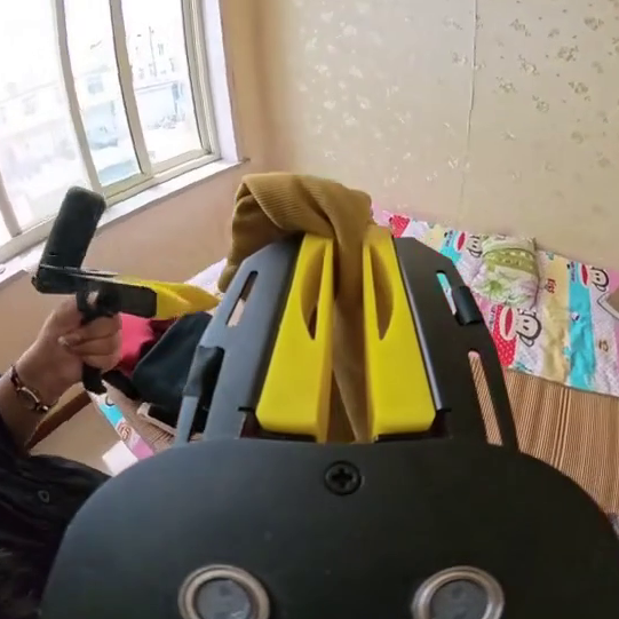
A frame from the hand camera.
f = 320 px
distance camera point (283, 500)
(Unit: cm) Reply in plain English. The estimated depth of point (283, 500) from the camera is 5.1 cm.
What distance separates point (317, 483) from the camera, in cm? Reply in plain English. Relative to the camera, point (317, 483) sits at a depth of 5.2 cm.
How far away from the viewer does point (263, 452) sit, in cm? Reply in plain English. The image puts point (263, 452) at a depth of 5.7 cm.
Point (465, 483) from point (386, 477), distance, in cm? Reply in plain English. Taking depth into account, point (465, 483) and point (386, 477) are 1.4 cm apart.
